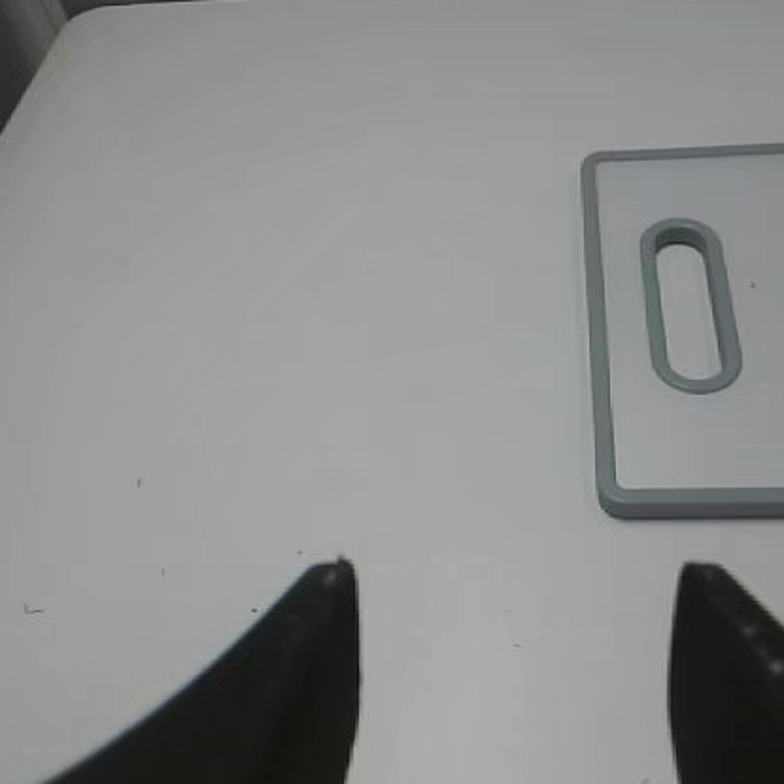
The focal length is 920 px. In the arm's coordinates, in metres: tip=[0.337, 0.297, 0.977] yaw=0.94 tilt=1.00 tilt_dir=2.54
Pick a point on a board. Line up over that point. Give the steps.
Board: at (777, 435)
Going straight down, the gripper lands: below the picture
Gap right in the picture: about 0.106 m
Gap up in the picture: about 0.174 m
Picture right, in the arm's axes = (cos(yaw), sin(yaw)) = (cos(0.94), sin(0.94)) = (0.590, 0.808)
Picture up, in the arm's axes = (-sin(yaw), cos(yaw)) = (-0.808, 0.590)
Move = gap right * picture right + gap up * picture up = 0.106 * (0.590, 0.808) + 0.174 * (-0.808, 0.590) = (-0.078, 0.188) m
New position = tip + move = (0.337, 0.297) + (-0.078, 0.188) = (0.259, 0.485) m
Distance to move = sqrt((-0.078)^2 + 0.188^2) = 0.204 m
Already lined up (within 0.02 m)? 0.204 >= 0.02, so no
